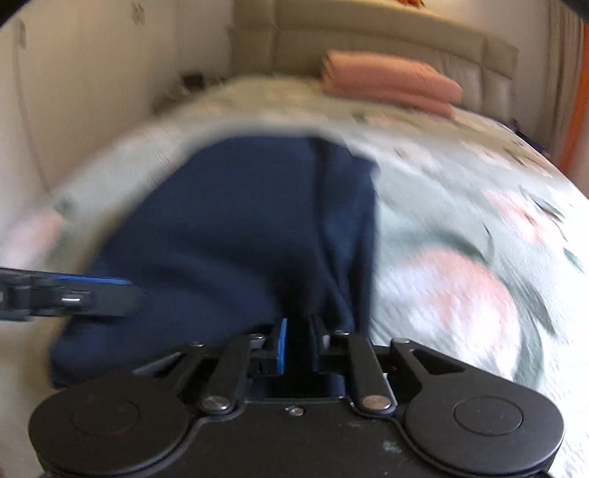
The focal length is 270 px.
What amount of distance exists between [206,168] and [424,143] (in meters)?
0.633

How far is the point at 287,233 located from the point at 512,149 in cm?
121.8

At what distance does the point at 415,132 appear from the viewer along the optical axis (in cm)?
72.6

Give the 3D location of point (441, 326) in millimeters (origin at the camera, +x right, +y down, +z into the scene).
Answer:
(143, 68, 239)

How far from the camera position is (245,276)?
0.561 feet

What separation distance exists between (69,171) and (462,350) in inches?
62.96

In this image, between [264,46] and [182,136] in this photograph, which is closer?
[182,136]

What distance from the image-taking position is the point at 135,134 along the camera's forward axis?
646mm

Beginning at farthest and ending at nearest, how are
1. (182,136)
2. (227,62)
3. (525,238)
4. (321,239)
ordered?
1. (227,62)
2. (182,136)
3. (525,238)
4. (321,239)

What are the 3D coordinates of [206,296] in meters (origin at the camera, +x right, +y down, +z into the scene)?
(-0.053, 0.024, 0.156)

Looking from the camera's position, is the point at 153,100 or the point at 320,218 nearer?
the point at 320,218

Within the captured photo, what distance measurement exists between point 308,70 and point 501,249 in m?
1.558

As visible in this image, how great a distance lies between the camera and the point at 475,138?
2.704ft

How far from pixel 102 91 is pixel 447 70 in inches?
80.69

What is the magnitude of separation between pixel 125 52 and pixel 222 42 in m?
0.732

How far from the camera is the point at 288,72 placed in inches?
55.60

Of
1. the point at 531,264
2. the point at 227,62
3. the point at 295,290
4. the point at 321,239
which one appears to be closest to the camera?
the point at 295,290

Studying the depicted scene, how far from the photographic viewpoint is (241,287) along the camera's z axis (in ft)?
0.540

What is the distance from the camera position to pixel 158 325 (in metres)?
0.143

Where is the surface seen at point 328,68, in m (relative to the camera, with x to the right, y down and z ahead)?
(0.153, -0.896, 1.072)

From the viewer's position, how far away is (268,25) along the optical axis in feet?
4.078

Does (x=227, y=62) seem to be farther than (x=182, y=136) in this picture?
Yes

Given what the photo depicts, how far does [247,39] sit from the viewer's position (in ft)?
4.290
